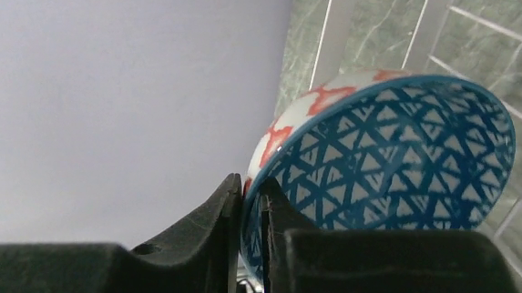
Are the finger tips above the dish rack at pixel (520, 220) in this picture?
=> Yes.
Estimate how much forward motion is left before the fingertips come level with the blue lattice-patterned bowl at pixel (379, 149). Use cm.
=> The approach-axis offset between the TCP and the blue lattice-patterned bowl at pixel (379, 149) is 2.8 cm.
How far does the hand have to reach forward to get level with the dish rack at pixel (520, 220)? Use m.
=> The forward distance from the fingertips along the gripper's axis to the dish rack at pixel (520, 220) is 0.007 m.
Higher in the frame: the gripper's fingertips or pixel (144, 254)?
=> In the frame, the gripper's fingertips appear higher than pixel (144, 254).
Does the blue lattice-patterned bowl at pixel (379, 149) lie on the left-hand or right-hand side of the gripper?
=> Measured against the claw, the blue lattice-patterned bowl at pixel (379, 149) lies right.
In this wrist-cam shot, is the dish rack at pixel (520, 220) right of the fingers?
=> Yes
